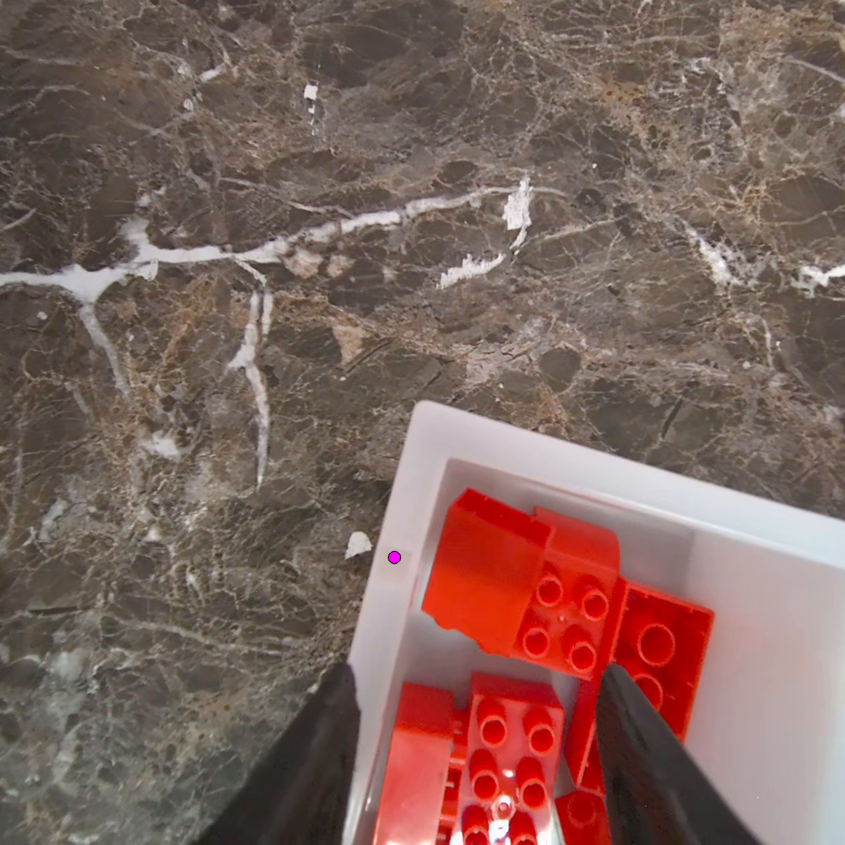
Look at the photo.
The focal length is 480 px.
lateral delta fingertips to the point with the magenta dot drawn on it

Around 1.7 cm to the left.

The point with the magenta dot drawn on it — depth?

Approximately 10.7 cm.

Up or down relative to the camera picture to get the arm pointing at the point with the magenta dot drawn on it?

Up, in the camera frame.

